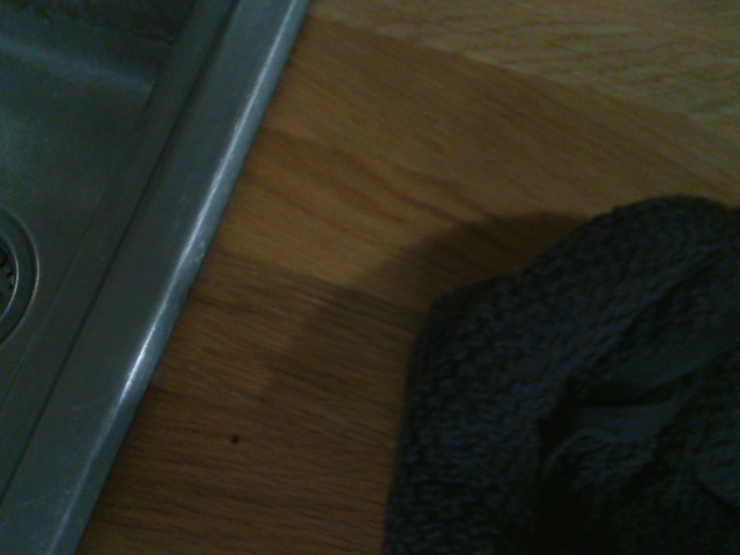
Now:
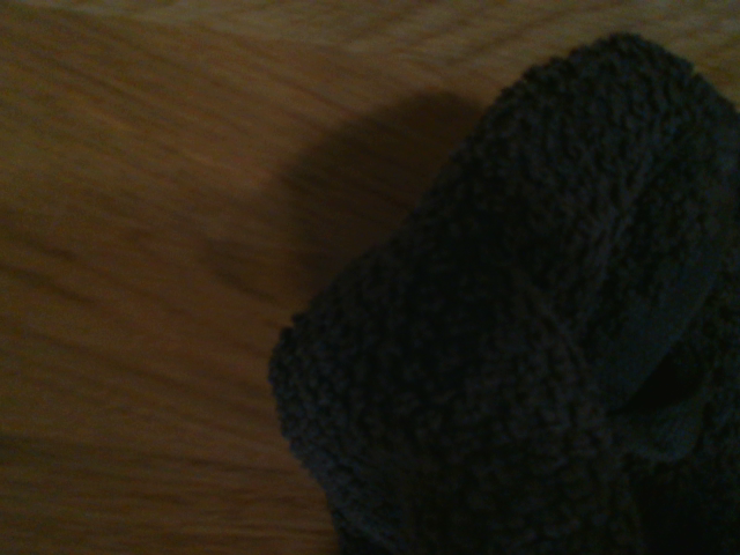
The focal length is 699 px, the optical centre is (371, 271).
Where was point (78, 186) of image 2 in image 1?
[513, 177]
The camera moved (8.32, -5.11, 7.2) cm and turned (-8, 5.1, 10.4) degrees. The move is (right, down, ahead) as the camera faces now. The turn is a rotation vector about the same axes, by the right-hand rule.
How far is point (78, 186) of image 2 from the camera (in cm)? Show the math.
In image 1: (513, 177)
Lens distortion: small
Corrected for the turn = (513, 177) rotated by (8, -5.1, -10.4) degrees = (424, 58)
Disparity in x = 424 - 78 = 346 px
Pixels from centre = 424 - 371 = 53 px
Depth = (focal length × move right - pixels from centre × move ahead) / disparity = (699 × 8.32 - 53 × 7.2) / 346 = (5815.68 - 381.6) / 346 = 5434.08 / 346 = 15.7 cm
